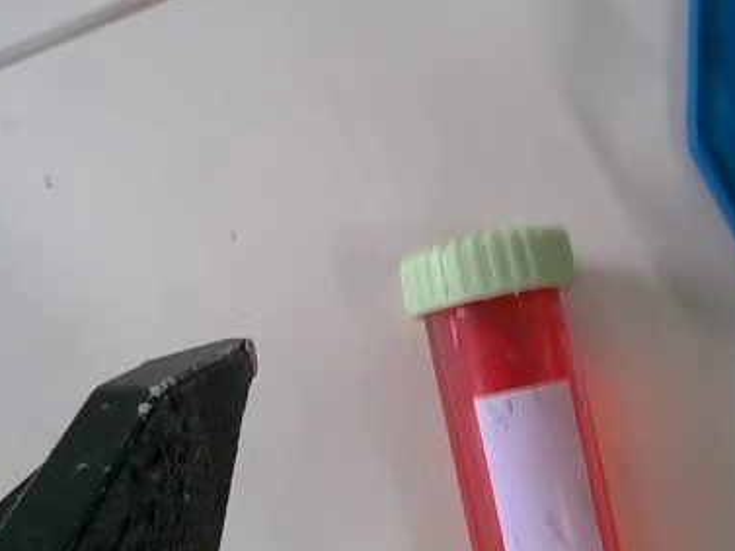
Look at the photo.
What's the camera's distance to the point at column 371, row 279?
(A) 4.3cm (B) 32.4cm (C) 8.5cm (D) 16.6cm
D

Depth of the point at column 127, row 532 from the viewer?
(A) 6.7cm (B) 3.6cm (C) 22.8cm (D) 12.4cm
A

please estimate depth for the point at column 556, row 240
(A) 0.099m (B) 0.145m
B

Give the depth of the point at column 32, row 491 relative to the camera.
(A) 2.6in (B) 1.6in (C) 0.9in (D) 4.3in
A

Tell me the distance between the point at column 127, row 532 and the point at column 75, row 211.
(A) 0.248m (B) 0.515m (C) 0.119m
C

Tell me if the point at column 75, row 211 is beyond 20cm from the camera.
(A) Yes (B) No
B

